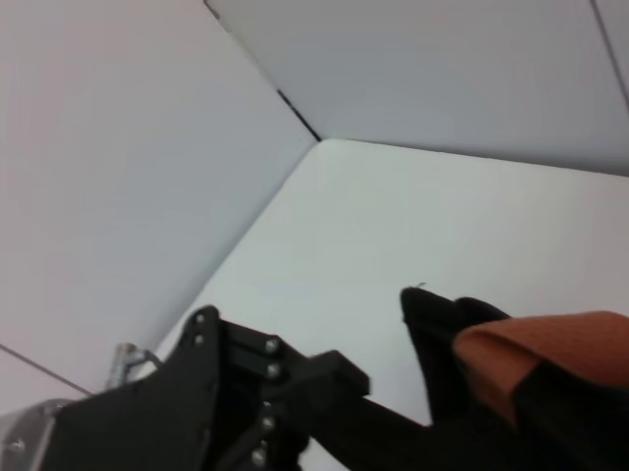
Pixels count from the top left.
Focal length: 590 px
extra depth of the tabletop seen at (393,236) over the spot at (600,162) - 3.1 inches
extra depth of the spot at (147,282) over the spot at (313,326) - 5.3 inches
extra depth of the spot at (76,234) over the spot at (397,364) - 5.7 inches
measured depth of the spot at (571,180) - 18.9 inches
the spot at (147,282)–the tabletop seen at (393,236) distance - 11.5 inches
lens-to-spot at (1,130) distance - 21.2 inches
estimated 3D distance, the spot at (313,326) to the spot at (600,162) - 10.9 inches
